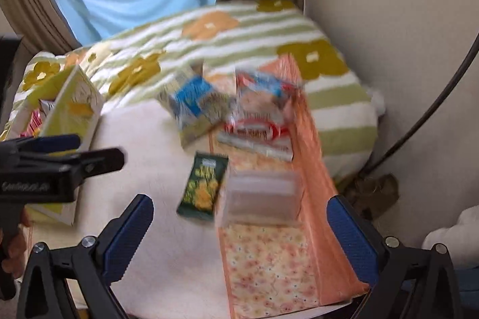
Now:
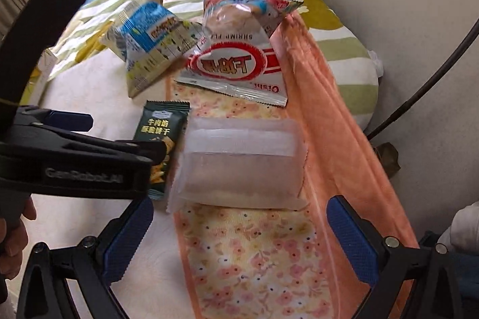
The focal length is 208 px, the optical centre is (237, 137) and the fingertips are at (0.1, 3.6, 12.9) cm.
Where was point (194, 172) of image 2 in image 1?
[233, 203]
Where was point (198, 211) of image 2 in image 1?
[234, 227]
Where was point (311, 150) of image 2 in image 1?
[306, 190]
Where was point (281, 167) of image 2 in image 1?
[286, 201]
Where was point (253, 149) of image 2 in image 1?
[269, 190]
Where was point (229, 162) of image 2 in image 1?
[254, 197]
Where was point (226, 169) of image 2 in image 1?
[253, 201]
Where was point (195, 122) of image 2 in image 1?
[232, 170]
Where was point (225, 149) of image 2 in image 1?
[252, 189]
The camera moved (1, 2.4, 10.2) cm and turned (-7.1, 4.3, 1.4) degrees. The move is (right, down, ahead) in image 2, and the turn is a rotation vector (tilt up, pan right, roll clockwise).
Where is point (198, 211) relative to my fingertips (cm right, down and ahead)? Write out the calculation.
In image 1: (234, 227)
Lens distortion: small
With the camera's turn undone = (234, 227) rotated by (7.1, -4.3, -1.4) degrees = (221, 198)
Shift in x = 221 - 198 = 23 px
Pixels from centre = 221 - 237 = -16 px
Depth = (focal length * move right - pixels from centre * move ahead) / shift = (208 * 1 - (-16) * 10.2) / 23 = (208 - (-163.2)) / 23 = 371.2 / 23 = 16.1 cm
Right of the camera ~ -3.2 cm
Down from the camera ~ 6.1 cm
Offset = (right, down, depth) - fingertips = (-3.2, 6.1, 16.1) - (0.1, 3.6, 12.9) = (-3.3, 2.5, 3.2) cm
Would closing now pinch that exact spot? no
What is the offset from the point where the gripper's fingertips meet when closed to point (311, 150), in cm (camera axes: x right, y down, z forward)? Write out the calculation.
In image 1: (306, 190)
Lens distortion: too large to triangulate
Depth ~ 15.9 cm
Right of the camera ~ 5.9 cm
Down from the camera ~ 1.0 cm
Offset = (right, down, depth) - fingertips = (5.9, 1.0, 15.9) - (0.1, 3.6, 12.9) = (5.8, -2.6, 3.0) cm
Would closing now pinch that exact spot? no
